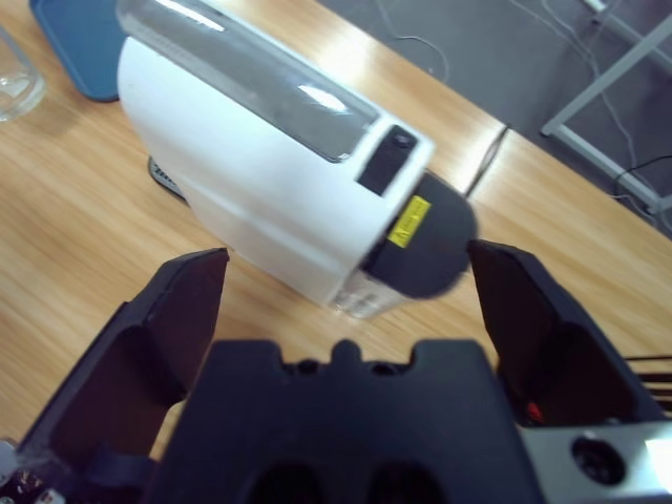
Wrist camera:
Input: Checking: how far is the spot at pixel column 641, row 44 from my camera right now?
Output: About 110.2 cm from the camera.
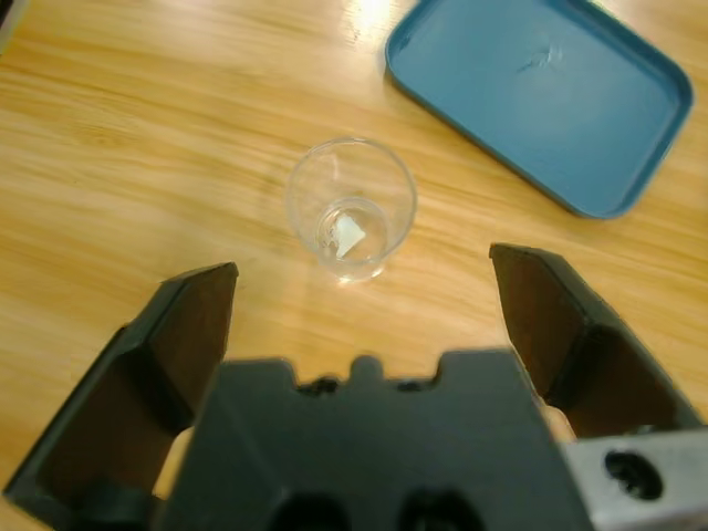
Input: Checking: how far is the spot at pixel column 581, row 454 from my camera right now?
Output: About 4.7 cm from the camera.
